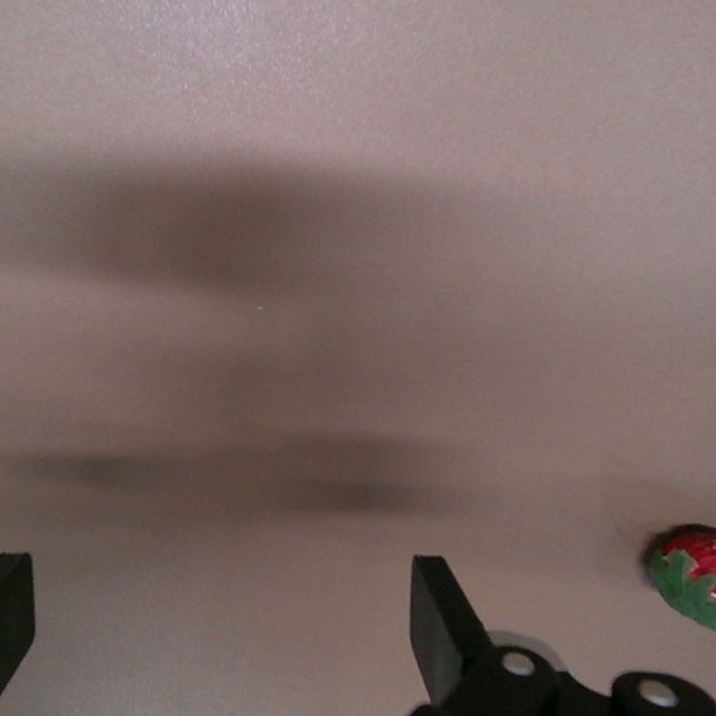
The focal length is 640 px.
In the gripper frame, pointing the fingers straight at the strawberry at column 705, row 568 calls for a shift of 16.0 cm right and 2.4 cm down.
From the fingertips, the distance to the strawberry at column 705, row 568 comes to 16.9 cm.
